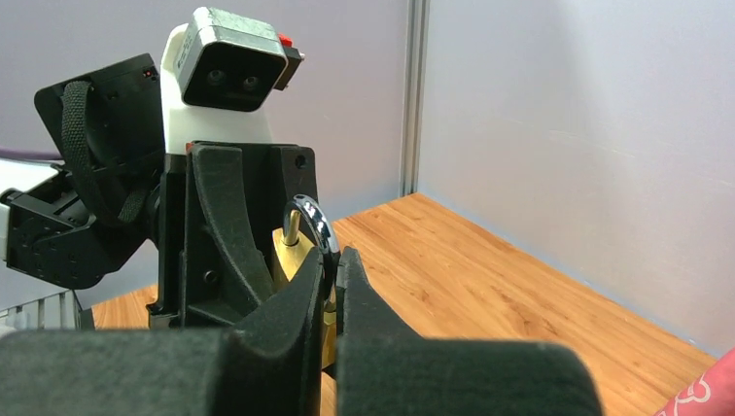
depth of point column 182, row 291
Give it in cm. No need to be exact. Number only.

17

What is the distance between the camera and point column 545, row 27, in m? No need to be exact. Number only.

0.64

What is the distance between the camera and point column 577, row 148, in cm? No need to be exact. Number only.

67

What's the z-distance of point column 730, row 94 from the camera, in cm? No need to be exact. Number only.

50

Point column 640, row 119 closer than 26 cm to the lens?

Nope.

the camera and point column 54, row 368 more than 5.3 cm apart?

Nope.

